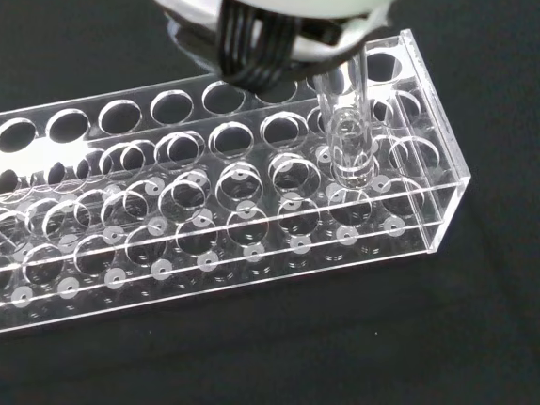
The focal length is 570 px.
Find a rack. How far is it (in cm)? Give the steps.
Pixel: (219, 227)
Endpoints: (171, 83), (210, 290)
Apparent span = sqrt((210 - 171)^2 + (290 - 83)^2) = 211 px
True span: about 10.5 cm
Depth = focal length * true span / apparent span = 570 * 10.5 / 211 = 28.4 cm
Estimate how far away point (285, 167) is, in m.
0.28
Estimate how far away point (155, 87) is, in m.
0.27
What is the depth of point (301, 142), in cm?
27.8
